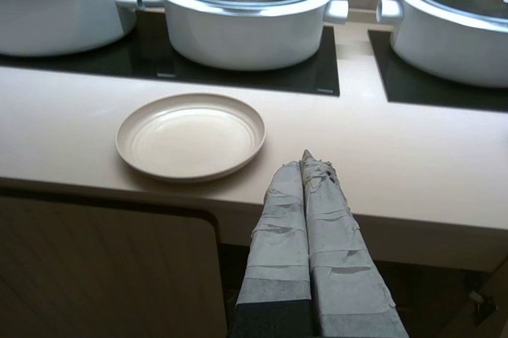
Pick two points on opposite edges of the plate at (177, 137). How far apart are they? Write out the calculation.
Actual size ≈ 19.8 cm
Endpoints: (116, 137), (265, 137)
Size in the image = 265 - 116 = 149 px
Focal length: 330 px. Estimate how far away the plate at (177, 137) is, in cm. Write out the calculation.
Distance from the camera = focal length × actual size / size in the image = 330 × 19.8 / 149 = 43.9 cm
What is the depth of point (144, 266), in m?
0.506
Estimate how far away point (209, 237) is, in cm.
43.9
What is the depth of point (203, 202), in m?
0.400
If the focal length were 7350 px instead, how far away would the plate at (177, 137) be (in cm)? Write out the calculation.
Distance from the camera = focal length × actual size / size in the image = 7350 × 19.8 / 149 = 976.7 cm
